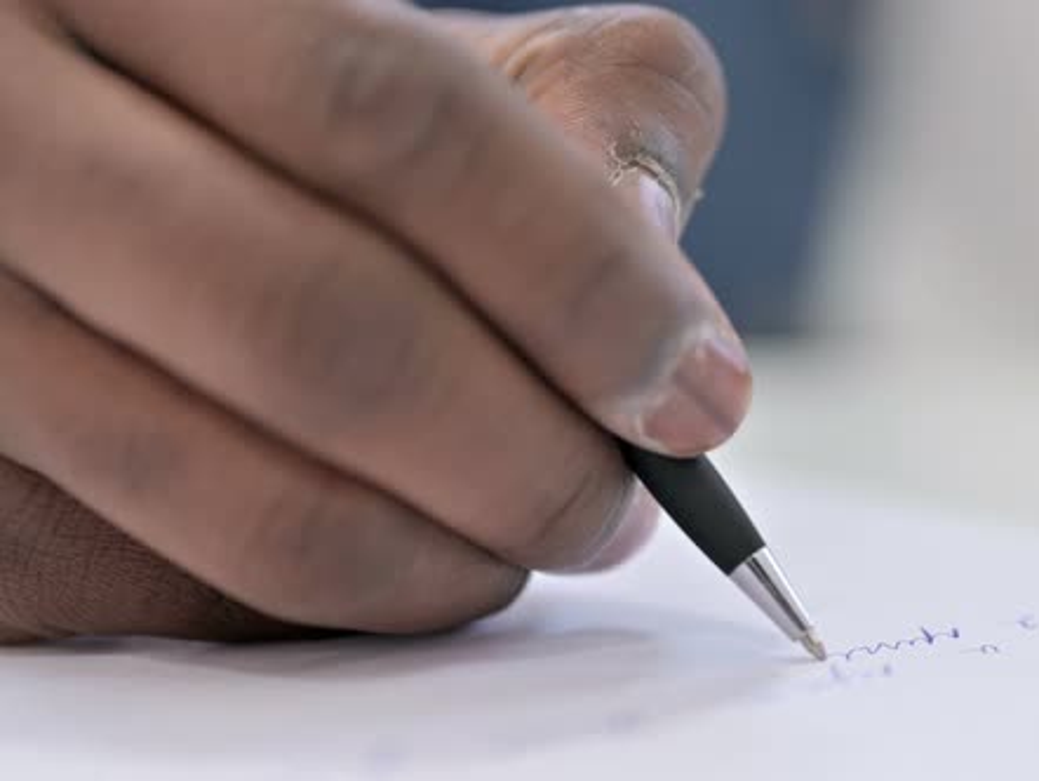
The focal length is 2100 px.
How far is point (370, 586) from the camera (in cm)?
24.5
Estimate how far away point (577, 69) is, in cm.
30.9
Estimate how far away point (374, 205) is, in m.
0.23
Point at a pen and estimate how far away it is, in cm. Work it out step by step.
Location: (725, 535)
Endpoints: (628, 443), (826, 655)
Size in the image = sqrt((826 - 628)^2 + (655 - 443)^2) = 290 px
True size: about 3.5 cm
Distance = focal length * true size / size in the image = 2100 * 3.5 / 290 = 25.3 cm
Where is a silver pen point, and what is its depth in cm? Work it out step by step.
Location: (776, 601)
Endpoints: (746, 561), (823, 659)
Size in the image = sqrt((823 - 746)^2 + (659 - 561)^2) = 125 px
True size: about 1.5 cm
Distance = focal length * true size / size in the image = 2100 * 1.5 / 125 = 25.2 cm
